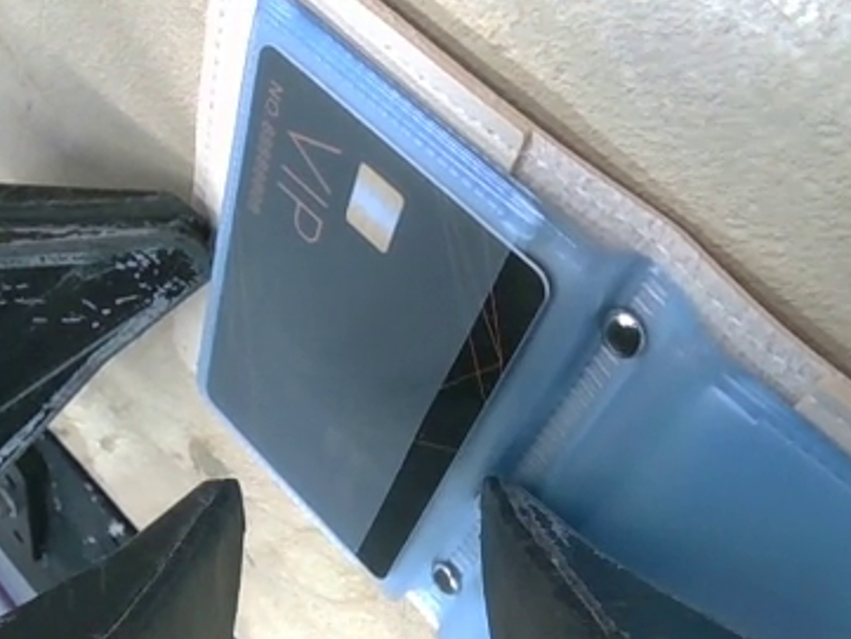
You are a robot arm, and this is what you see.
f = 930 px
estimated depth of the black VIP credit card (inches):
5.5
